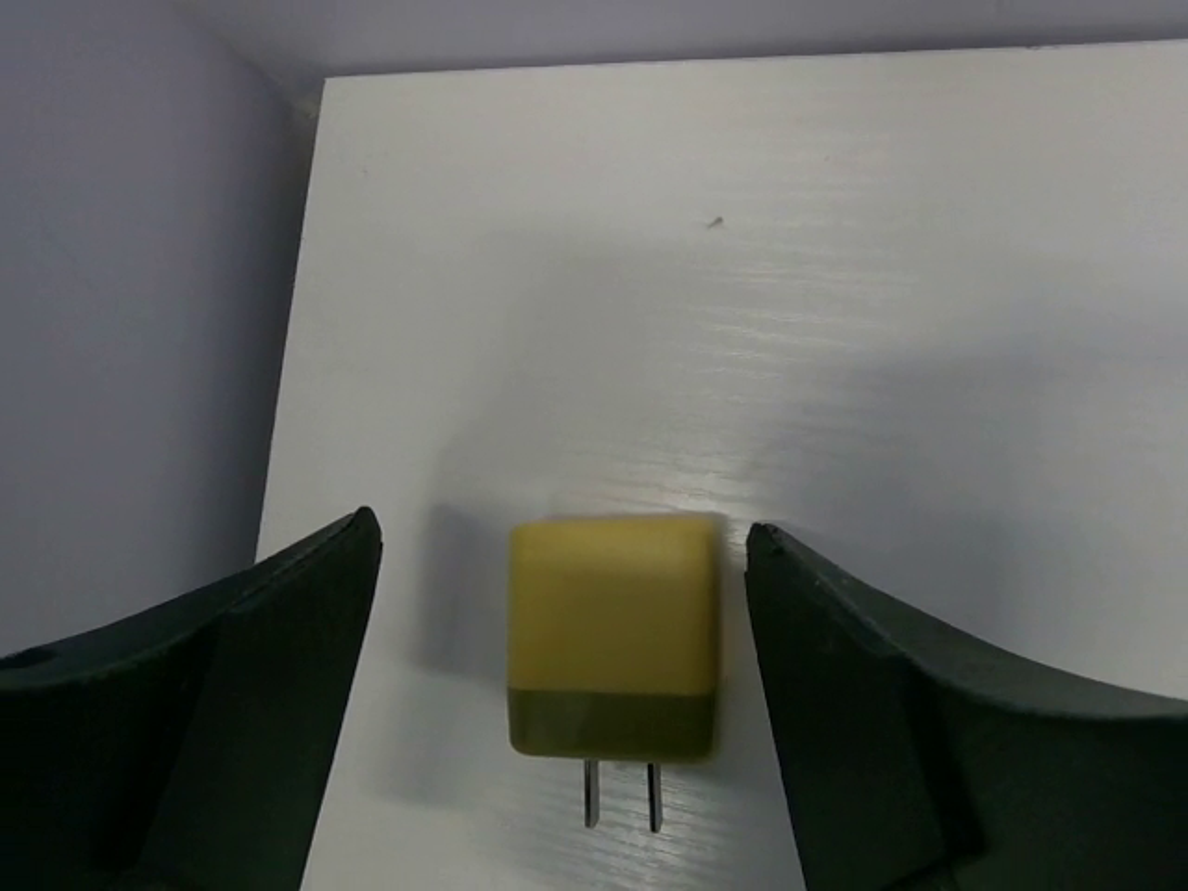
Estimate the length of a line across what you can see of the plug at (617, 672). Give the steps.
Physical span: about 4.0 cm
Endpoints: (507, 672), (719, 672)
Span in pixels = 719 - 507 = 212 px
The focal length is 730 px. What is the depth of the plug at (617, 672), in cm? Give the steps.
Distance = focal length * physical span / span in pixels = 730 * 4.0 / 212 = 13.8 cm
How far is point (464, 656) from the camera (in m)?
0.171
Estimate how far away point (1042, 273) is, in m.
0.143
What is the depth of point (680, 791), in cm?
15.5
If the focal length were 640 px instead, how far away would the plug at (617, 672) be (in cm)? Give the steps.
Distance = focal length * physical span / span in pixels = 640 * 4.0 / 212 = 12.1 cm
